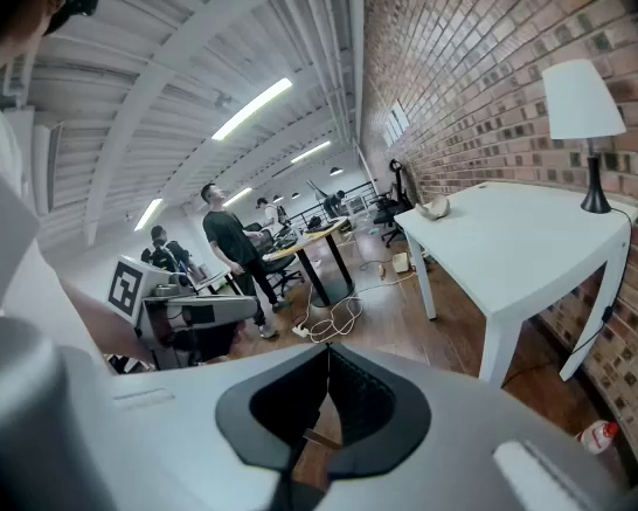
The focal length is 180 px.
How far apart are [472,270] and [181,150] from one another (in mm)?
3864

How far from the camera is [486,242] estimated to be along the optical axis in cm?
33.3

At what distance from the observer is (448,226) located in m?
0.512

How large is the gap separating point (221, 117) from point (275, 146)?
5.977ft

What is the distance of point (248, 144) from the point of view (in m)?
3.582

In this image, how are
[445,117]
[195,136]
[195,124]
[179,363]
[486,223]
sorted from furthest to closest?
[195,136] → [195,124] → [445,117] → [486,223] → [179,363]

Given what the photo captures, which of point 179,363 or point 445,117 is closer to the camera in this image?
point 179,363

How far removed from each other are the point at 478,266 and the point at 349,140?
5.290 m

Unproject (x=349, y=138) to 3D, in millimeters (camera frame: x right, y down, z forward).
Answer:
(832, -3290, 4407)

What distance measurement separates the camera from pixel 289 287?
2897mm

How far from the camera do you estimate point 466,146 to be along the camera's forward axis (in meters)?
0.759

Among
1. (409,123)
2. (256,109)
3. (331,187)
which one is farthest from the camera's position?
(331,187)

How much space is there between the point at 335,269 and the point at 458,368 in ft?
6.752

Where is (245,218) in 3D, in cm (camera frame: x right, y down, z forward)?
(-224.9, -114.9, 521.1)

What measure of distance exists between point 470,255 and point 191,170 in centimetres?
409.9

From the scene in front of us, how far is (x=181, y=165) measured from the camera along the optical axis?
2.766 metres

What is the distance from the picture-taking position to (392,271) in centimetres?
186.8

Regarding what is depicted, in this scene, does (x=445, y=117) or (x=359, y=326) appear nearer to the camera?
(x=445, y=117)

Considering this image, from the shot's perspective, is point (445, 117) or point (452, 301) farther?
point (452, 301)

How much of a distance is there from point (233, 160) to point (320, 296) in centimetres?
417.0

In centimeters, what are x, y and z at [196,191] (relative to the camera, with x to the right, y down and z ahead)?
(-352.7, -184.7, 443.5)

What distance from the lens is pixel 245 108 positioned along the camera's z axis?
164.8 cm

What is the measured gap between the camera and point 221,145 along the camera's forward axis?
2.635 meters
